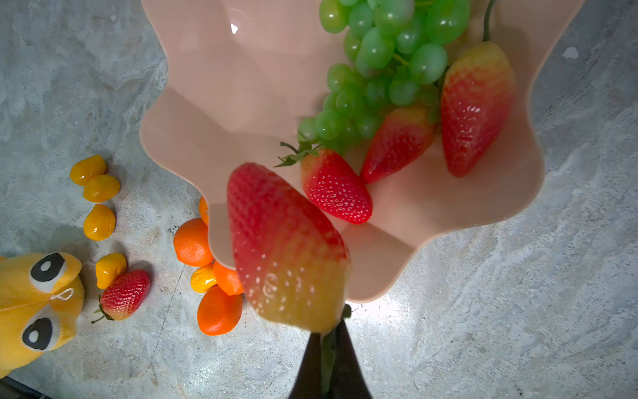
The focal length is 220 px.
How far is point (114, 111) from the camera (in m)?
0.249
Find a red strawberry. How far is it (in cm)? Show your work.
Position in the image: (123, 297)
Opposite edges: (108, 287), (133, 312)
Span in pixels = √((133 − 108)² + (312 − 287)²) = 35 px
Real span ≈ 3.7 cm
Depth = focal length × real span ÷ span in pixels = 220 × 3.7 ÷ 35 = 23.3 cm
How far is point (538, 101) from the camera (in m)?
0.156
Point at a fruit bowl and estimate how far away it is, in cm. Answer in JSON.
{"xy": [251, 53], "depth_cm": 18.2}
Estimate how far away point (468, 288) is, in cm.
18.1
